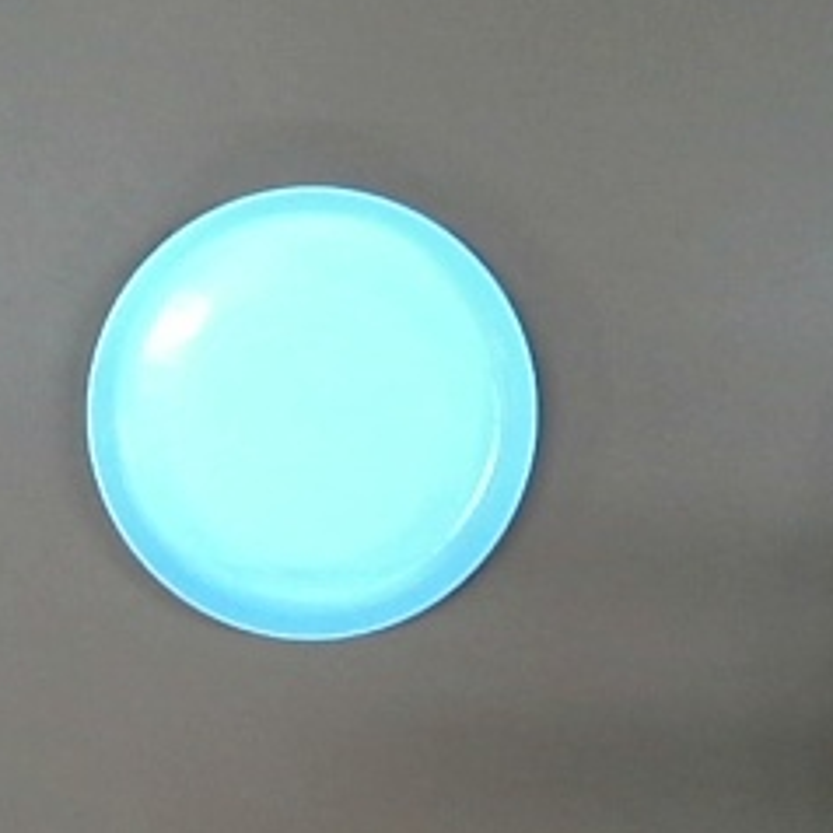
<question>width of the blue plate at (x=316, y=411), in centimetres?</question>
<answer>18.7 cm</answer>
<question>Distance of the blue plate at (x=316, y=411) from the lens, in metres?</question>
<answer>0.575 m</answer>
